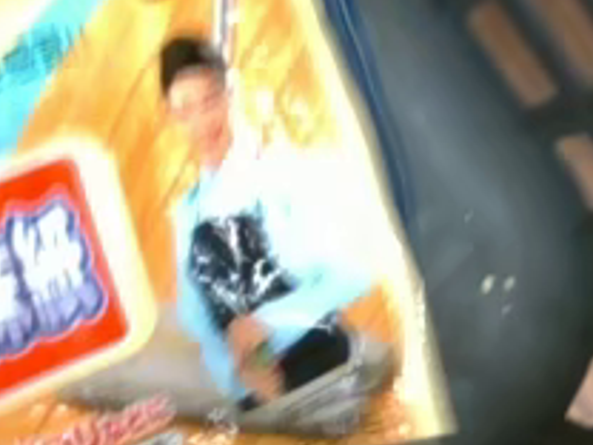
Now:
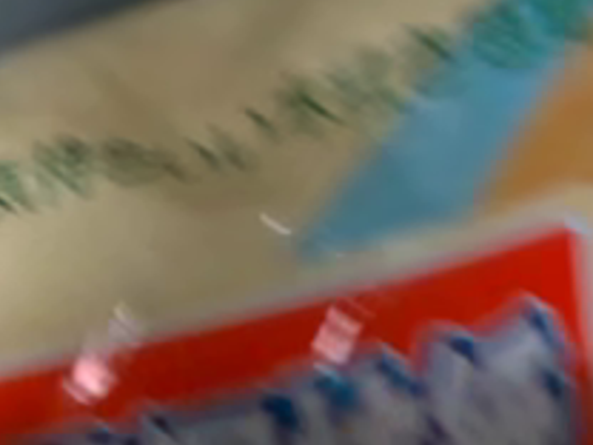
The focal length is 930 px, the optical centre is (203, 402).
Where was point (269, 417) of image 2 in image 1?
out of view
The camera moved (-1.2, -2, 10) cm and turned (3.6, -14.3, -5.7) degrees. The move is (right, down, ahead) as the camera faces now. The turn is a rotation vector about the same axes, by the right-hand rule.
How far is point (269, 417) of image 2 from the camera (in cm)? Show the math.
In image 1: out of view, so can't triangulate
Estimated depth ≈ 10.4 cm
